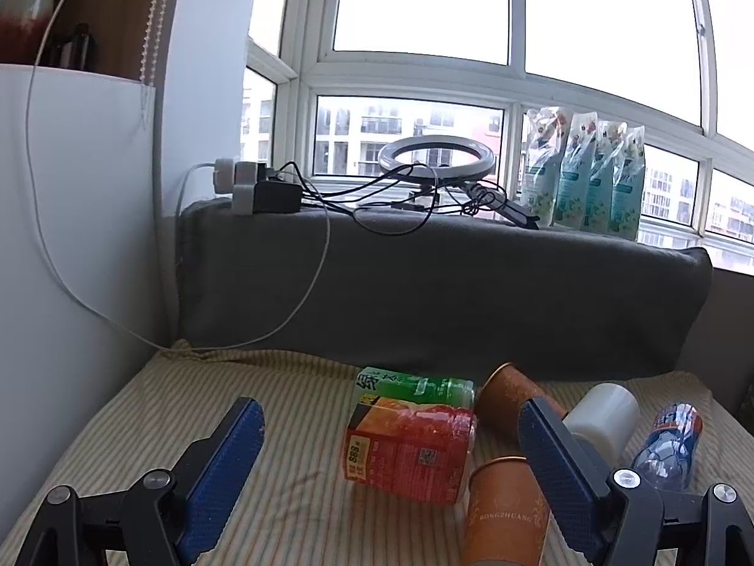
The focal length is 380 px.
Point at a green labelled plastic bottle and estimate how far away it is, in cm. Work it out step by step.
Location: (451, 391)
Edges: (356, 381), (474, 393)
Span in the image = √((474 − 356)² + (393 − 381)²) = 119 px
True span ≈ 11.4 cm
Distance = focal length × true span ÷ span in the image = 380 × 11.4 ÷ 119 = 36.4 cm
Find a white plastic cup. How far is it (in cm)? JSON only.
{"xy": [605, 419], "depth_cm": 29.1}
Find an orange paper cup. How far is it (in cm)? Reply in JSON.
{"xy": [506, 511], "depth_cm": 21.3}
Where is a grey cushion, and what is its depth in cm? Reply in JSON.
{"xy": [461, 297], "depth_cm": 48.9}
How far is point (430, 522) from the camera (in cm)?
26.6
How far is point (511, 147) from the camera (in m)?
1.14
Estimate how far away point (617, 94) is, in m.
1.06
